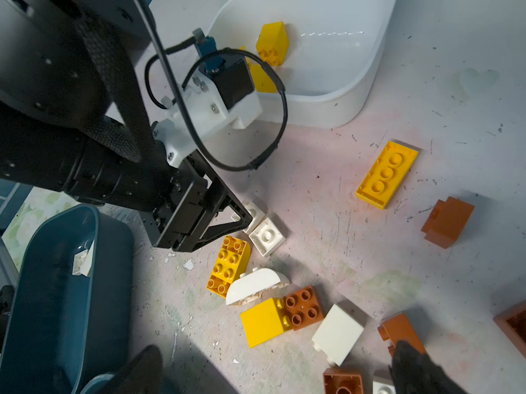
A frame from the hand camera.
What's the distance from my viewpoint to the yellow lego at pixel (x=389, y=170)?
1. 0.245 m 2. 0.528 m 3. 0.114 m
1.
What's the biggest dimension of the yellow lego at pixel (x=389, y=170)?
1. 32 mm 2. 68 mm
2.
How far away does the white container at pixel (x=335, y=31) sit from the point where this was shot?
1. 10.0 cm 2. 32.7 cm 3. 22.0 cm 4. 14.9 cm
2.
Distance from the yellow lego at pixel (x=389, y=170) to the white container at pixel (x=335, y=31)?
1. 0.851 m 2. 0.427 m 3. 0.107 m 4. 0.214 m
4.
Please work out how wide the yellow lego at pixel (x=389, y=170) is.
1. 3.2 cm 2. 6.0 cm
1.
